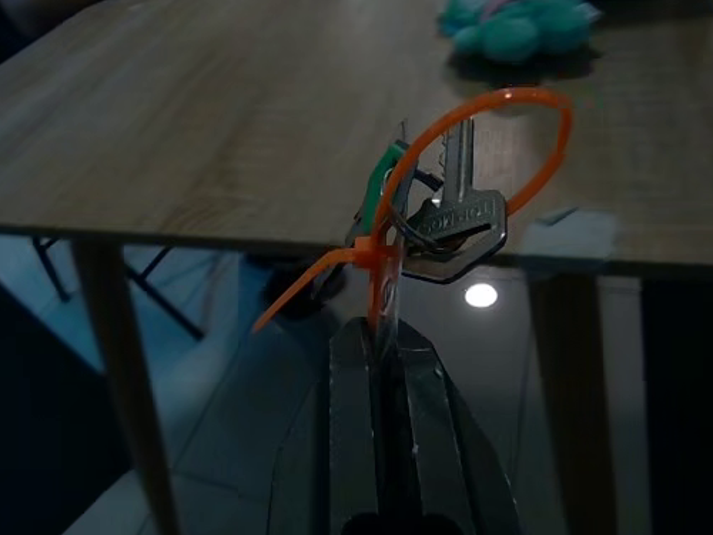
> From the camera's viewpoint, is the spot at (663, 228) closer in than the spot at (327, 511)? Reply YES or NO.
NO
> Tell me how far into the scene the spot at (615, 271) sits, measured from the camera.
22.8 cm
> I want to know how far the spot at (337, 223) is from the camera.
27.4 cm
